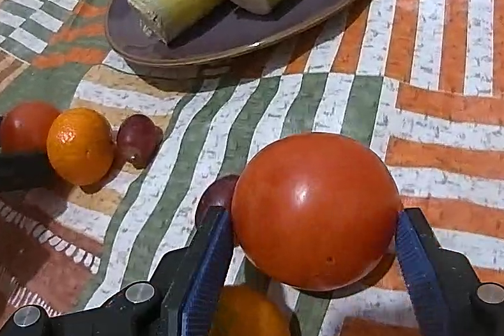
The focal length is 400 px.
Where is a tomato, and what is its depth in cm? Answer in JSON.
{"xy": [315, 202], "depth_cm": 10.5}
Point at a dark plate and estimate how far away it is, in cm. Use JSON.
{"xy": [230, 32], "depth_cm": 20.5}
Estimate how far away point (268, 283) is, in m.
0.130
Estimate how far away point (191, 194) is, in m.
0.158
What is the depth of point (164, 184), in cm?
16.4
